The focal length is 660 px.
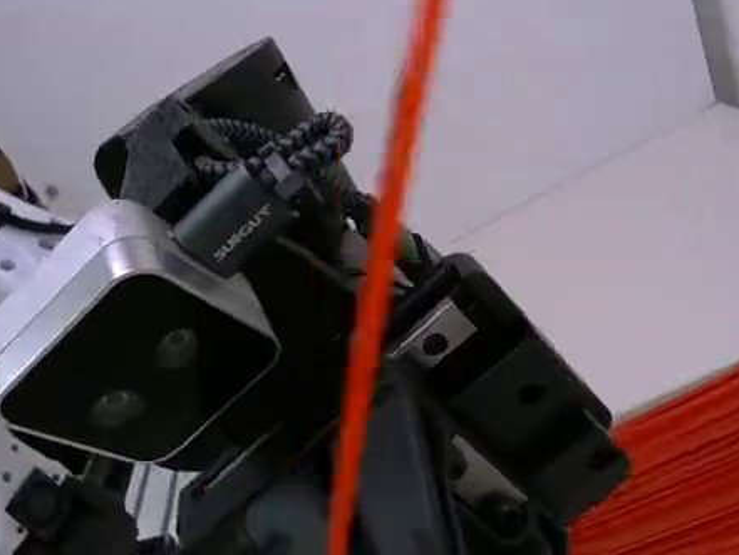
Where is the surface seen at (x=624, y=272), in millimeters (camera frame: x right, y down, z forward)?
(241, -4, 635)

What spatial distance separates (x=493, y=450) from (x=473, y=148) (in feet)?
2.285

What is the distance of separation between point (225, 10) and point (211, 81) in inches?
23.41

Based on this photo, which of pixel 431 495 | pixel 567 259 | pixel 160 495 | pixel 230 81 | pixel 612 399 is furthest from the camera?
pixel 567 259

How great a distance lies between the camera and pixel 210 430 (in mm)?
152

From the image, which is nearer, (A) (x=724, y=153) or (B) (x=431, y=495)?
(B) (x=431, y=495)

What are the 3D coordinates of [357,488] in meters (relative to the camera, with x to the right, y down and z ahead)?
(-0.002, 0.041, 0.126)

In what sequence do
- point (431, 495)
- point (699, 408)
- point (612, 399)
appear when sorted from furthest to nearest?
point (612, 399) → point (699, 408) → point (431, 495)

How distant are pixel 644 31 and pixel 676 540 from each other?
616 mm

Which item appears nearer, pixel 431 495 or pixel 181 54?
pixel 431 495

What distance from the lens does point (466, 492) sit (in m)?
0.143

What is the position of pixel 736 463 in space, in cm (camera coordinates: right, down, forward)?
(22.8, 11.6, 40.8)

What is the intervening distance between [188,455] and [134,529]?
0.989 ft

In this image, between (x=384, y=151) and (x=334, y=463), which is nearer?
(x=334, y=463)

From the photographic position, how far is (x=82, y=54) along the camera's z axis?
0.716 metres

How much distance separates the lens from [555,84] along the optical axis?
2.624 feet

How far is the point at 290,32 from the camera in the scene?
2.420ft

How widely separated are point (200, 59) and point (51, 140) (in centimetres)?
19.6

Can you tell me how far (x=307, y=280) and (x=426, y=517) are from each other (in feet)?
0.185

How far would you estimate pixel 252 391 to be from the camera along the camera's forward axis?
14.9 cm

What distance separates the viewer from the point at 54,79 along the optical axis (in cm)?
72.2

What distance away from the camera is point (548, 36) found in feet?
2.553

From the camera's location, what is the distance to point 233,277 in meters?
0.131
